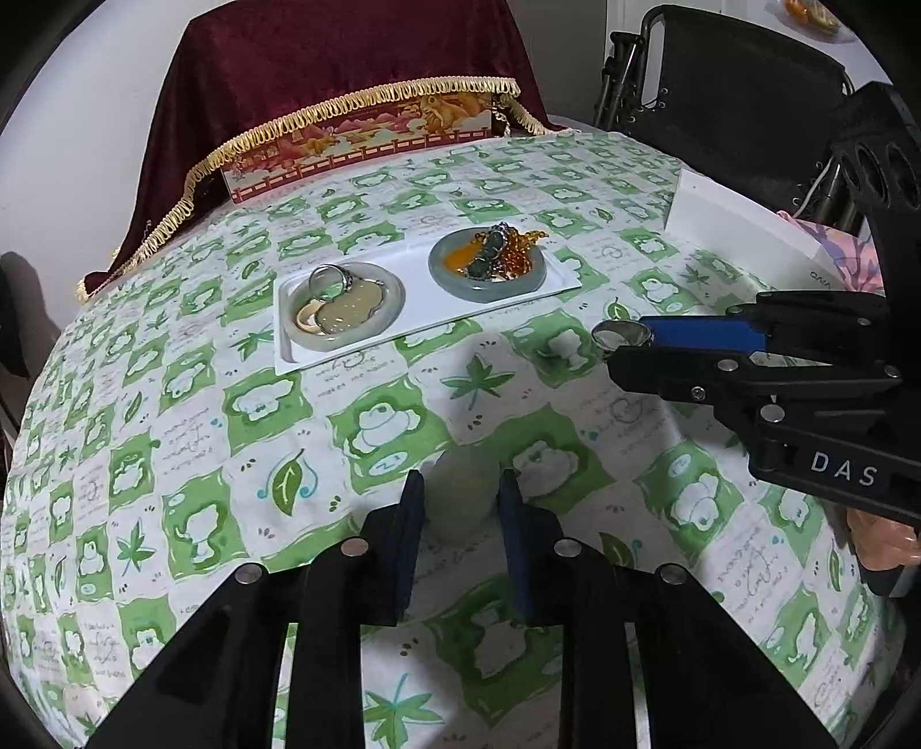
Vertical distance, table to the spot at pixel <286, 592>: 46 mm
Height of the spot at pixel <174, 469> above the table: 0 mm
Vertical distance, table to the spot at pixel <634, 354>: 34 mm
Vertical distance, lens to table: 124 mm
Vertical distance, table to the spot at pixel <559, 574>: 41 mm
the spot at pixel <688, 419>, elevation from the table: 0 mm
